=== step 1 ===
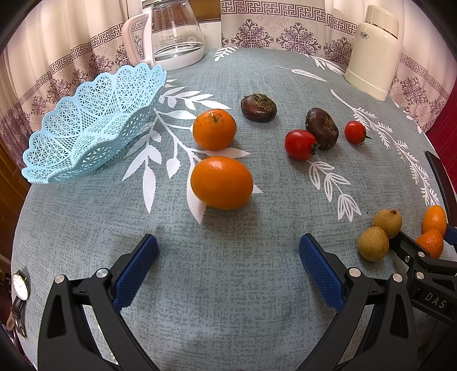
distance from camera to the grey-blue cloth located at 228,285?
9.5 cm

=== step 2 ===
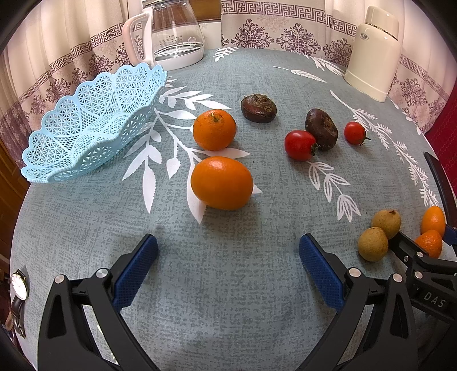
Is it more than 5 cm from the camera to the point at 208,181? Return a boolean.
true

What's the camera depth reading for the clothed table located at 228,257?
10.6 cm

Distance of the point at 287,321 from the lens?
7.8 cm

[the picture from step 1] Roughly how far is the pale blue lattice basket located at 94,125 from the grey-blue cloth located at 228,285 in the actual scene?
26.8 cm

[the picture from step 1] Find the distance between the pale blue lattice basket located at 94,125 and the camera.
19.5 cm

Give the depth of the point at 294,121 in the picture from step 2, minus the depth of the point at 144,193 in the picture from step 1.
5.0 cm

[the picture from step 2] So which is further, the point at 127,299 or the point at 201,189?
the point at 201,189

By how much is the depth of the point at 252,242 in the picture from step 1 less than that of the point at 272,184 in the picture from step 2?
2.7 cm

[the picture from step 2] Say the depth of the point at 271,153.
15.8 cm

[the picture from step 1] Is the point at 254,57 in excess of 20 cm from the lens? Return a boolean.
true

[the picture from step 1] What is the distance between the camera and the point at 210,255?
10.7 cm

